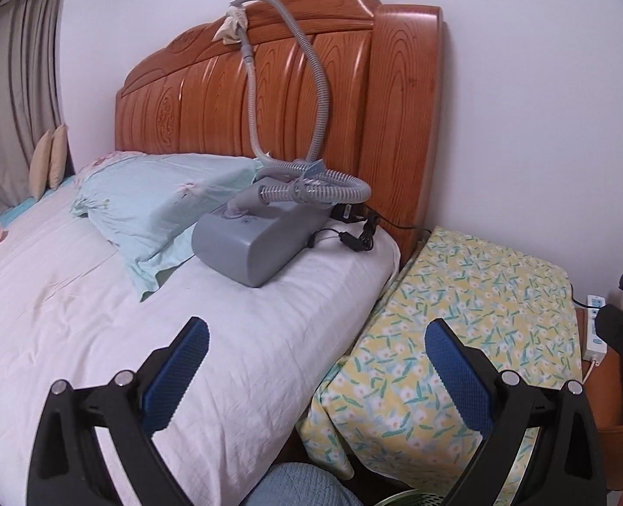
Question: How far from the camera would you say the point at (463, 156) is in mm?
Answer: Around 528 mm

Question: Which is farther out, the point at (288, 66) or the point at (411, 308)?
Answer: The point at (288, 66)

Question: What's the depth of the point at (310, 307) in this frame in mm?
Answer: Around 350 mm

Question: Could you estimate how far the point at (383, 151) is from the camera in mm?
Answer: Around 494 mm

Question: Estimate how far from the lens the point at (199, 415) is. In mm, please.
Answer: Around 222 mm

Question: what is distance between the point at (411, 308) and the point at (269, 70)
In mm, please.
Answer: Around 603 mm

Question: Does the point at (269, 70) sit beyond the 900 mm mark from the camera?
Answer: No

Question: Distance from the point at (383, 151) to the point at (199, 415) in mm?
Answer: Around 528 mm

